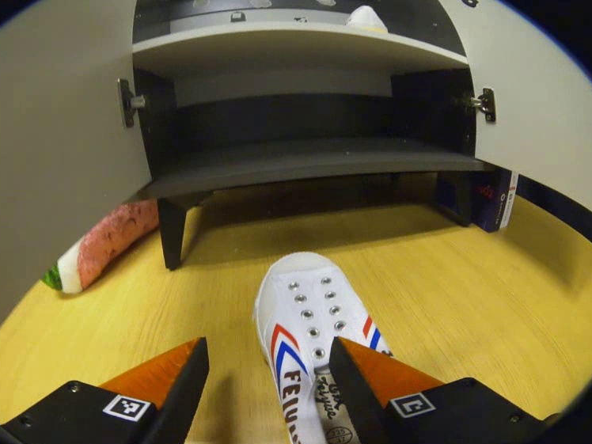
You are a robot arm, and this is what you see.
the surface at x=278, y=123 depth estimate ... 46.9 cm
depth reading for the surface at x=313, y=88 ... 44.6 cm
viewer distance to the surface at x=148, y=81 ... 24.5 cm
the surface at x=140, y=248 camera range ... 35.3 cm
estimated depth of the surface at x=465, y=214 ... 34.6 cm
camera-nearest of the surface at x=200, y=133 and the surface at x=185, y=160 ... The surface at x=185, y=160
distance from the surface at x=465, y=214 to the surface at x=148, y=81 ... 51.7 cm
